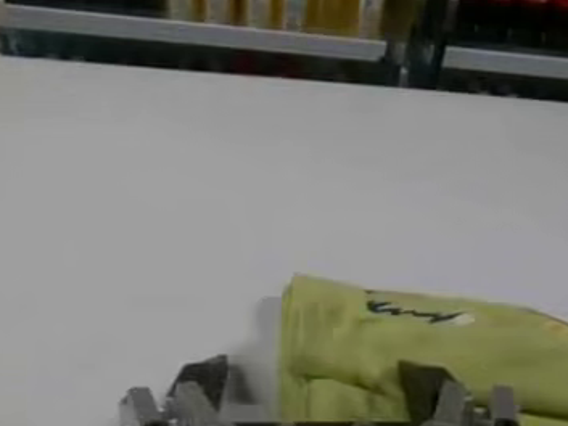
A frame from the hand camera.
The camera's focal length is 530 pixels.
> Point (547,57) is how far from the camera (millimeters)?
1086 millimeters.
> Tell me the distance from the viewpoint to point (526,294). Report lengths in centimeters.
30.8 centimeters.
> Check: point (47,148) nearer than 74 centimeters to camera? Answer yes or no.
Yes.
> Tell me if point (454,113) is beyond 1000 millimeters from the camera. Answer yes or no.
No.
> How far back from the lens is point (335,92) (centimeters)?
56.1 centimeters.
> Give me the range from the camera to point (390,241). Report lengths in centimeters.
33.9 centimeters.
